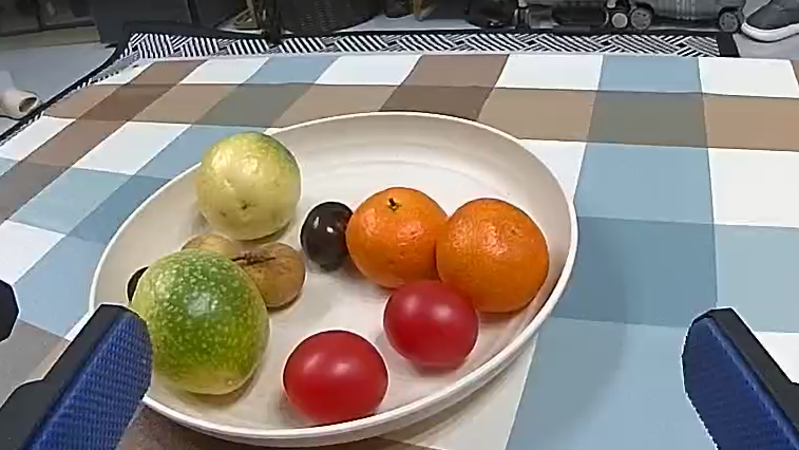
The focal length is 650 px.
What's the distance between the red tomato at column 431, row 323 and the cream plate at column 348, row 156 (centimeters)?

14.4 centimeters

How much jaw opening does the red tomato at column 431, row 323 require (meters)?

0.031 meters

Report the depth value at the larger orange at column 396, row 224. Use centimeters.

23.7 centimeters

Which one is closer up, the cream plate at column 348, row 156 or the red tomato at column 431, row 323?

The red tomato

